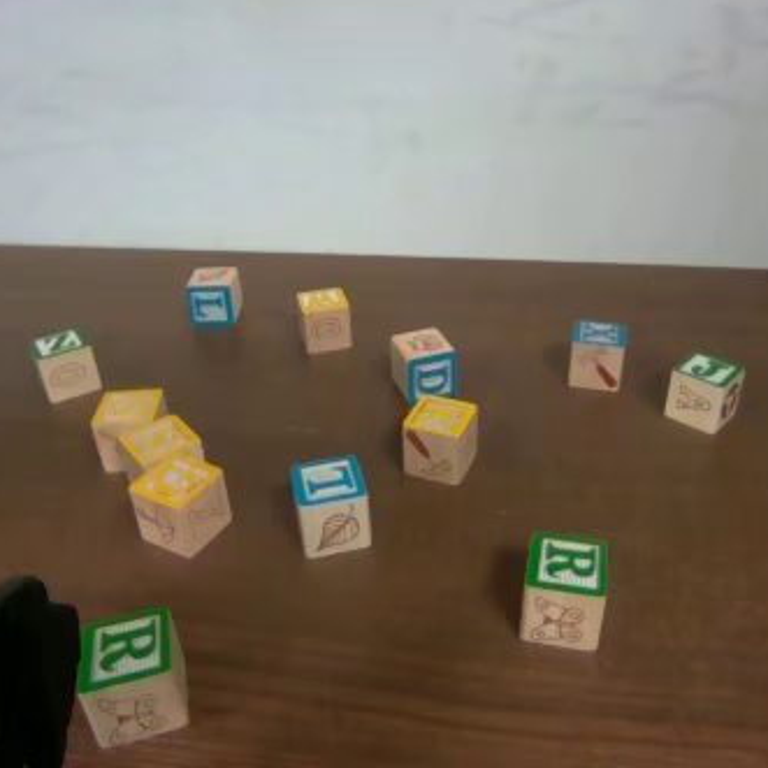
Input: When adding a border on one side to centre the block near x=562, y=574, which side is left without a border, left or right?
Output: left
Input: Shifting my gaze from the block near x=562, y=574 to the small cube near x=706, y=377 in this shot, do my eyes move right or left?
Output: right
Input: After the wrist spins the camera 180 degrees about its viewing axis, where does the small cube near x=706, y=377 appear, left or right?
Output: left
